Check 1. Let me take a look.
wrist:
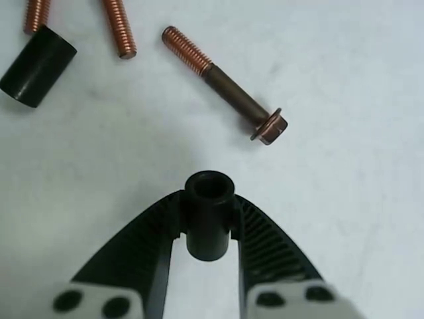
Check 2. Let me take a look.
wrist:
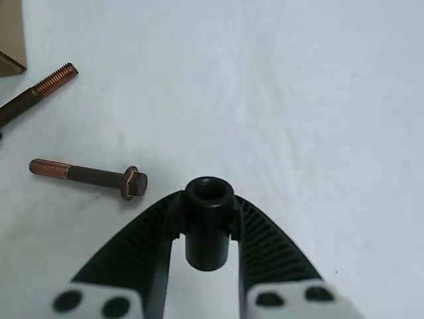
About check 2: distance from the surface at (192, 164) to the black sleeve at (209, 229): 2.7in
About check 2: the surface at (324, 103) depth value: 7.3in
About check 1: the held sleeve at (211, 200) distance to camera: 4.6in
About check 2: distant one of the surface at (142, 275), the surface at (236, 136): The surface at (236, 136)
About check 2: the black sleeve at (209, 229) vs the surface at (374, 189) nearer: The black sleeve at (209, 229)
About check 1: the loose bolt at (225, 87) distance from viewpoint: 5.5in
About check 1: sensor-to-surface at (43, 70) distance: 5.3in
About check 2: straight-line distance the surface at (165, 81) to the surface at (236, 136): 2.3in
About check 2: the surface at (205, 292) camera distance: 6.9in
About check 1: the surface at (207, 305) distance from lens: 5.9in
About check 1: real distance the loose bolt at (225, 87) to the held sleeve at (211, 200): 2.2in
